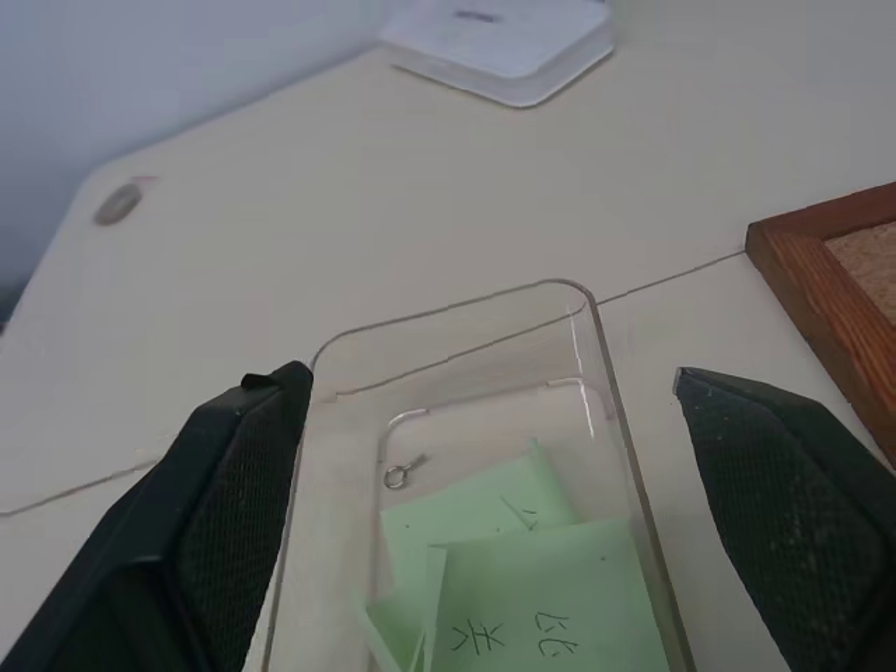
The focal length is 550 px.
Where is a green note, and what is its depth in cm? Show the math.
Location: (546, 601)
Opposite edges: (438, 596), (647, 596)
Size in the image = 647 − 438 = 209 px
Physical size ≈ 6.1 cm
Distance = focal length × physical size / size in the image = 550 × 6.1 / 209 = 16.1 cm
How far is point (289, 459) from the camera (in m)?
0.090
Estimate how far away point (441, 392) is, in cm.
23.3
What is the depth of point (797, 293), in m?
0.199
